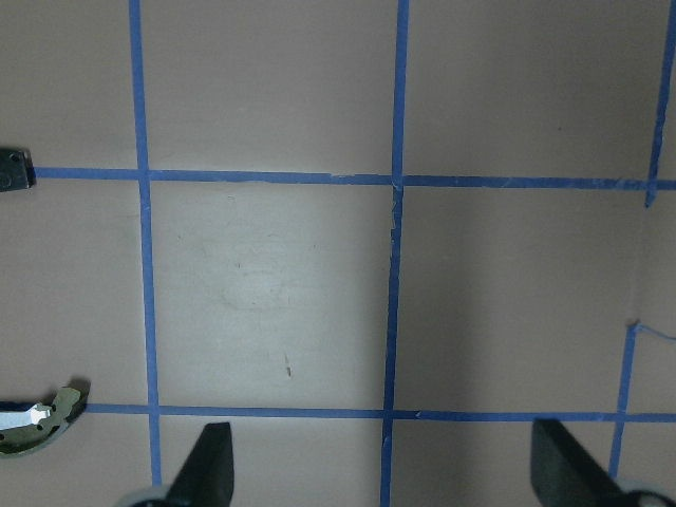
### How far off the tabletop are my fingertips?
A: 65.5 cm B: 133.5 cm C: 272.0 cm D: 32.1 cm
D

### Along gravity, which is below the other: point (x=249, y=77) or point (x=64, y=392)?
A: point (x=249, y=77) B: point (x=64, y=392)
A

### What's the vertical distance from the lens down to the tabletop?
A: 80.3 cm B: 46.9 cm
B

